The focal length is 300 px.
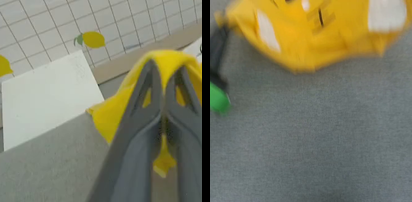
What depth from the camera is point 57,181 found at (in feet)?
0.971

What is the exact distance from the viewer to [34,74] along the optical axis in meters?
0.815

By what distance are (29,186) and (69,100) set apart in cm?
41.4

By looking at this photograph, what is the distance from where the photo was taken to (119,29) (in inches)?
32.28

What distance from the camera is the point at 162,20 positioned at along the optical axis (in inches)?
33.06

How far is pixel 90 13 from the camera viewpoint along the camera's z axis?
0.768 m

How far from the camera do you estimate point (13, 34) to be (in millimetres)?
749

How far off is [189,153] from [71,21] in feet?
2.411

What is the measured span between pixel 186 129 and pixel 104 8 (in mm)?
735

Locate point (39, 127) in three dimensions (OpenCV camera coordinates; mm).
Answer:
(-128, 52, 678)

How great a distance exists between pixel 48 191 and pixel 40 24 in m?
0.542

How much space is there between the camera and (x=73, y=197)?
0.276 m

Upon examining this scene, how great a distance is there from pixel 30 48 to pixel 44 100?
5.85 inches

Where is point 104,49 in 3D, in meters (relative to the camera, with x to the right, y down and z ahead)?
(0.007, -0.146, 0.850)

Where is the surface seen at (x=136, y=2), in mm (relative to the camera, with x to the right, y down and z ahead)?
(91, -265, 782)

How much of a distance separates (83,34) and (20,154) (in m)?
0.513

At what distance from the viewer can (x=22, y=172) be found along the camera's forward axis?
0.321m

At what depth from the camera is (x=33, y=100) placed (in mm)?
751
